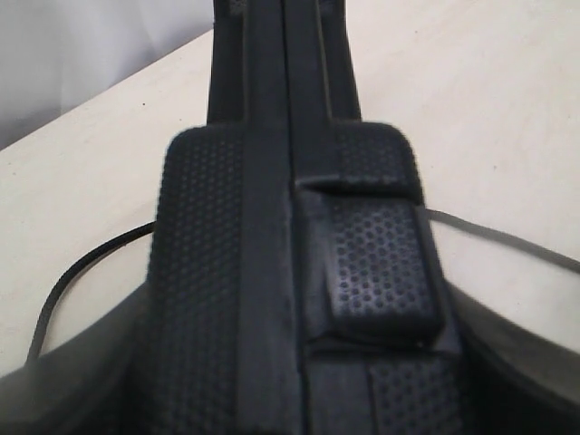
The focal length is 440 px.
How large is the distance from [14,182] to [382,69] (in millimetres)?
350

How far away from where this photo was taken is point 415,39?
0.46 meters

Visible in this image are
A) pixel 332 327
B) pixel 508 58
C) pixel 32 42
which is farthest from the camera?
pixel 508 58

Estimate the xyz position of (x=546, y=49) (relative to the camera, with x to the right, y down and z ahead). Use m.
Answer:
(0.250, -0.143, 0.436)

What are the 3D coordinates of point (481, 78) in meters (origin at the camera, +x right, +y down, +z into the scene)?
(0.180, -0.111, 0.419)

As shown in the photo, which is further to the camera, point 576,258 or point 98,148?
point 98,148

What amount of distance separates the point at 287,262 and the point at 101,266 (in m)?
0.29

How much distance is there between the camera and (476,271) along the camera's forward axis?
309 millimetres

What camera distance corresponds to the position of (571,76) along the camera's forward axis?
412 millimetres

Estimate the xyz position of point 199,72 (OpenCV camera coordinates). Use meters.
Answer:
(-0.089, -0.127, 0.453)

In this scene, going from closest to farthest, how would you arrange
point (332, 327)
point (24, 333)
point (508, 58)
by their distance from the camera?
point (332, 327)
point (24, 333)
point (508, 58)

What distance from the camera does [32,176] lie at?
389 mm

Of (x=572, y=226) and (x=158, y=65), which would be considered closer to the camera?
(x=572, y=226)

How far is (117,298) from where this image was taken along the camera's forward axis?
0.32m

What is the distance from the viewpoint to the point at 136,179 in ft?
1.24

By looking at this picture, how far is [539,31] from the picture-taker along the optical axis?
452 millimetres

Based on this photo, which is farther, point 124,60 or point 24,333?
point 124,60

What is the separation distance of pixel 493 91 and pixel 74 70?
0.38 m

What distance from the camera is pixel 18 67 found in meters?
0.37

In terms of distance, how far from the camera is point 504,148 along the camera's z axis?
36.9 centimetres

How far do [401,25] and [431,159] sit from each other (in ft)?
0.60

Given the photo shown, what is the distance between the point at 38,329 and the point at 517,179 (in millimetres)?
366

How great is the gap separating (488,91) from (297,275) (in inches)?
15.47
